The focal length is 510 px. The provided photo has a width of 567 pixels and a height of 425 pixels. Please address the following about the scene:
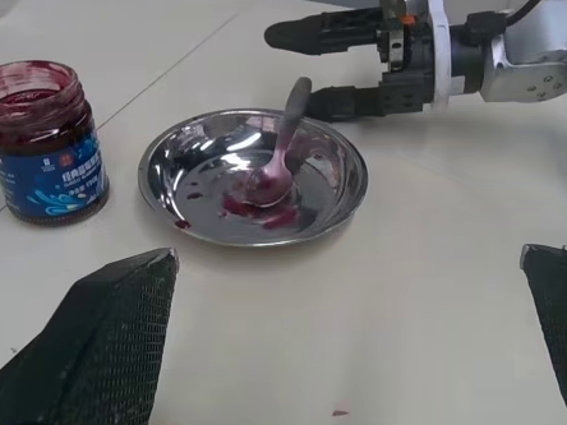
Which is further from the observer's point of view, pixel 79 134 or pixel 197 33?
pixel 197 33

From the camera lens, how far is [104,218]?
0.317 m

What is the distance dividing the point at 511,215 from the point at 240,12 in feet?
1.323

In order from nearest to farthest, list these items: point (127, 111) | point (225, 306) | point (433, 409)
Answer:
1. point (433, 409)
2. point (225, 306)
3. point (127, 111)

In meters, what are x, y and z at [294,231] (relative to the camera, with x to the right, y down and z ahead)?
(0.006, 0.011, 0.305)

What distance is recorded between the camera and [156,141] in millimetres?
337

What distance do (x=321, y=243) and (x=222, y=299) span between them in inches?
2.74

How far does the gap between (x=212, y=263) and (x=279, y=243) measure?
0.042m

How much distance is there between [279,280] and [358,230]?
64mm

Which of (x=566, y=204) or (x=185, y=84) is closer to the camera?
(x=566, y=204)

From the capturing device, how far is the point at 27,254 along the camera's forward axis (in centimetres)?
29.3

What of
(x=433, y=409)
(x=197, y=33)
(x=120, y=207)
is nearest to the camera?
(x=433, y=409)

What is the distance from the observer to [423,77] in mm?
335

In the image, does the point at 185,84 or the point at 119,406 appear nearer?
the point at 119,406

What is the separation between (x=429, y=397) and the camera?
0.231m

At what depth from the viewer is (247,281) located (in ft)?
0.923

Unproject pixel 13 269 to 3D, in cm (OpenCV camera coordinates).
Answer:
(-14.8, 3.2, 28.4)

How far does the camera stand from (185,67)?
0.479 meters

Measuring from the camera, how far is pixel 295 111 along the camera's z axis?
1.164 ft

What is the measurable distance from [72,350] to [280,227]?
0.804 ft

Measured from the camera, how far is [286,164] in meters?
0.349

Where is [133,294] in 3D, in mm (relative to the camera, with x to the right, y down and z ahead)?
(-23, 13, 80)

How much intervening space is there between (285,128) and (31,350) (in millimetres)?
295
